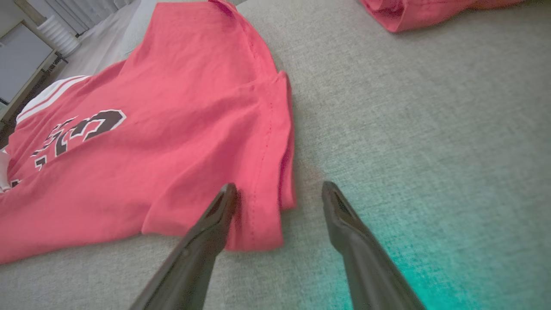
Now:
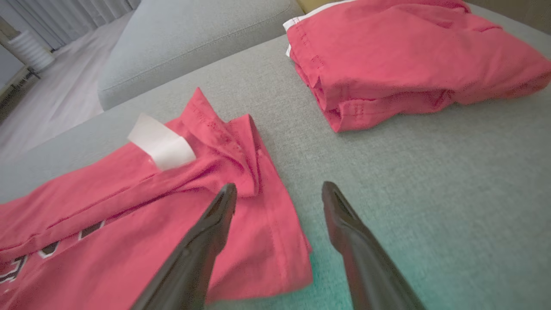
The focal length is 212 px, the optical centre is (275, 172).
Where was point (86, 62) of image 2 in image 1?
[109, 43]
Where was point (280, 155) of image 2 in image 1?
[324, 64]
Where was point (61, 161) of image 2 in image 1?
hidden
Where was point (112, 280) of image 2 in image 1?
[136, 196]
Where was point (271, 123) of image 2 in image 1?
[310, 36]
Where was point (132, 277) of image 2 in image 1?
[158, 191]
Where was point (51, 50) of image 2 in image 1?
[76, 34]
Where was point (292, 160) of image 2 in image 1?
[340, 67]
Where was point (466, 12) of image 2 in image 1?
out of view
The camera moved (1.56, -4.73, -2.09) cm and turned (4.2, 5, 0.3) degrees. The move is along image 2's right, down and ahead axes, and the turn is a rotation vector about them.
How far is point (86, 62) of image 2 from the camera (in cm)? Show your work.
Same point in image 1: (109, 43)
Lens distortion: too large to triangulate
Depth: about 192.7 cm
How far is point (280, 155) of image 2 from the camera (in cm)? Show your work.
Same point in image 1: (324, 64)
Lens distortion: small
With the camera's turn undone = (324, 64) rotated by (-4.2, -5, -0.3) degrees = (303, 84)
Parallax in y = 84 - 155 = -71 px
Pixels from centre = 84 - 172 = -88 px
Depth = (focal length * move down - pixels from centre * move ahead) / parallax = (212 * (-4.73) - (-88) * (-2.09)) / (-71) = (-1002.76 - 183.92) / (-71) = -1186.68 / (-71) = 16.7 cm
